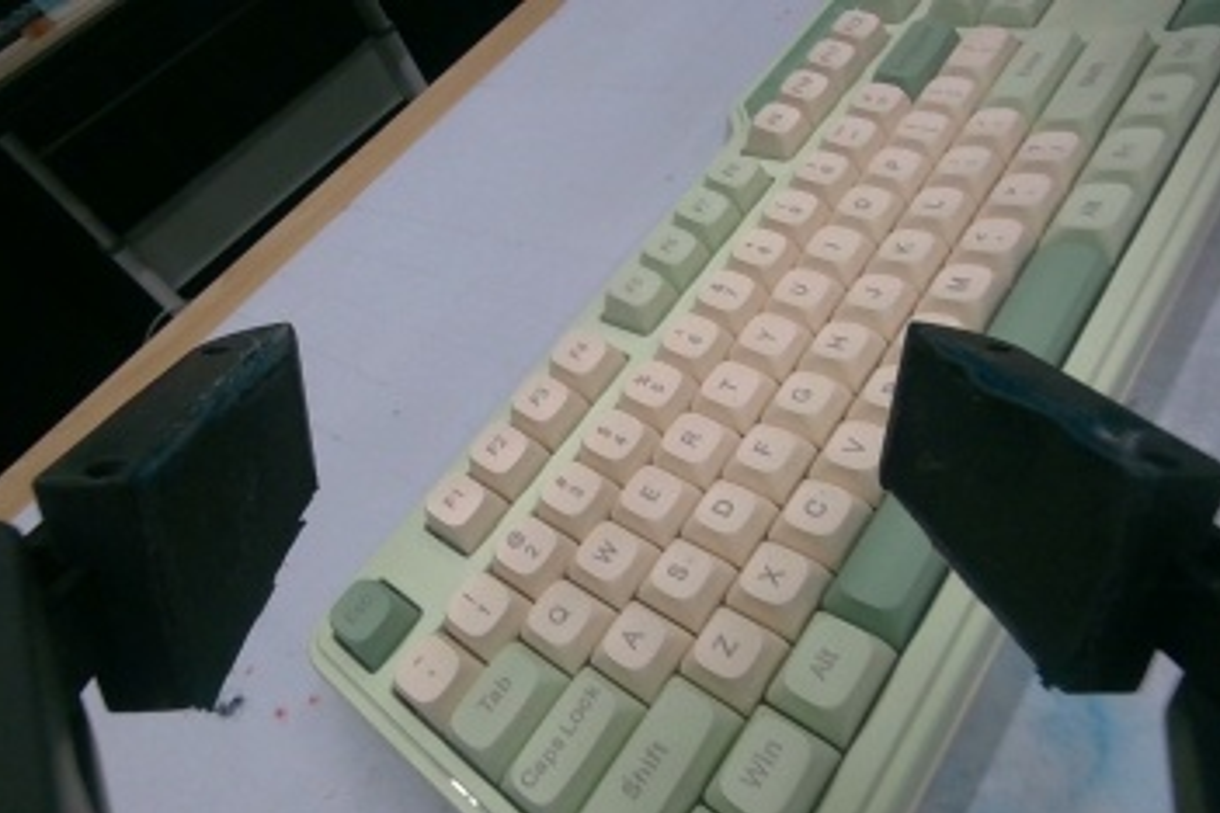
Prompt: Someone wants to drag the keyboard at (658, 637) to the green key block at (373, 616). Do they drag it right or left in the picture?
Response: left

Prompt: Is a finger opening of 0.8 cm wide enough for the green key block at (373, 616)?
Response: No

